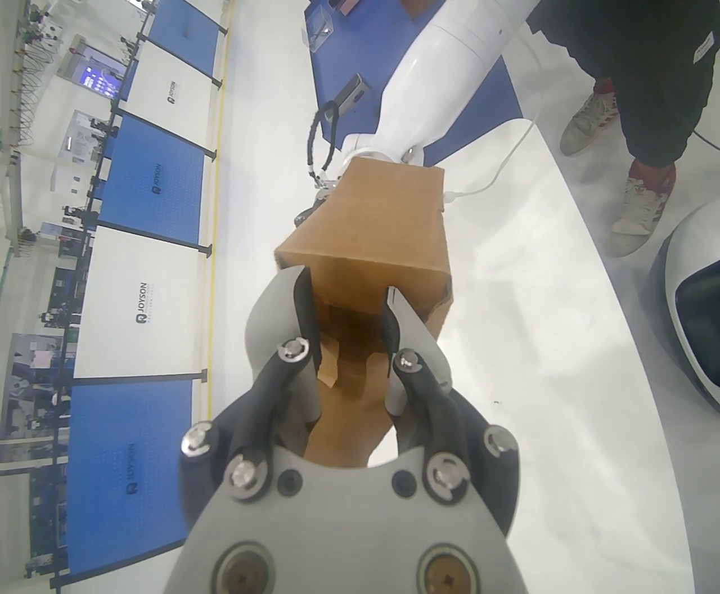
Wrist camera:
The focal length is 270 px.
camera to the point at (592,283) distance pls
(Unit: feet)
1.3
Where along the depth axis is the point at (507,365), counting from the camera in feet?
1.5
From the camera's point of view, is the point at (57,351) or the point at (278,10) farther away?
point at (278,10)
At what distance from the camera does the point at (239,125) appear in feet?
10.8
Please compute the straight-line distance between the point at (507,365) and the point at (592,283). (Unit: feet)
0.6
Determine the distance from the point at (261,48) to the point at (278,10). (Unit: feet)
1.6
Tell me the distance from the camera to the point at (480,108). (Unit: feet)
1.9
